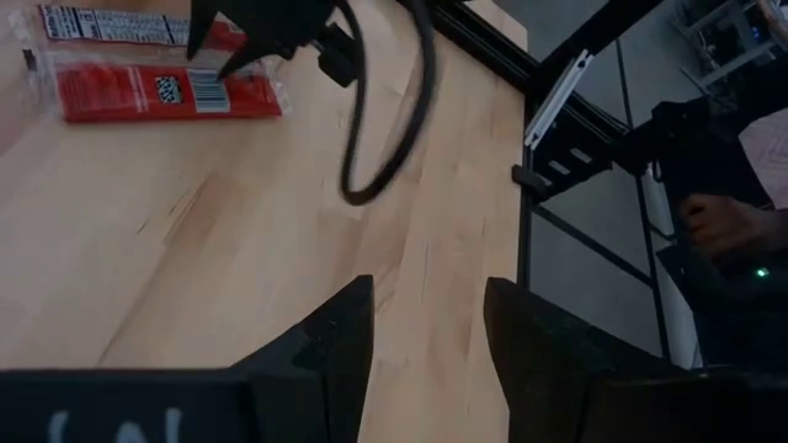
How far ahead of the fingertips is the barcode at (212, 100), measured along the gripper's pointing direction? 25.3 centimetres
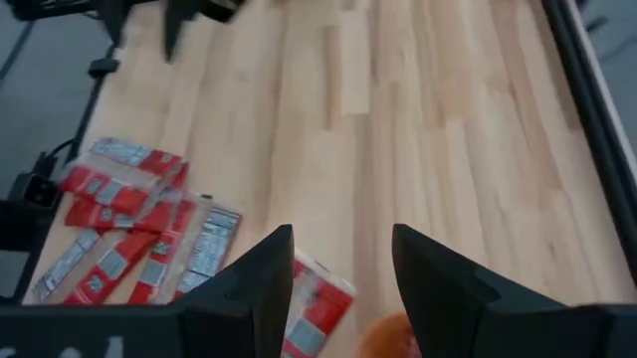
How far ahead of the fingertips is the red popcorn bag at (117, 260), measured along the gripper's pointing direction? 25.4 centimetres
